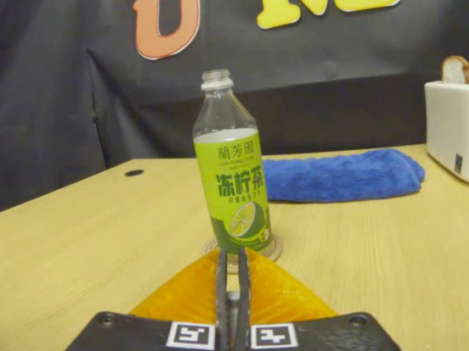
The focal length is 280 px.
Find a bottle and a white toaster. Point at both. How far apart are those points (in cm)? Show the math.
Bottle: pixel (224, 130), depth: about 23.9 cm
White toaster: pixel (455, 135), depth: about 32.7 cm
Offset in the image plane: about 35.1 cm
Depth offset = 32.7 - 23.9 = 8.8 cm
Distance = sqrt(offset in the image plane^2 + depth offset^2) = sqrt(35.1^2 + 8.8^2) = 36.2 cm
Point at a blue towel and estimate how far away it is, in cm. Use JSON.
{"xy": [372, 175], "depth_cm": 42.1}
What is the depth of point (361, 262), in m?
0.233
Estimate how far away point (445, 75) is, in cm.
38.0
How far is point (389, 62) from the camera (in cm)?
50.1
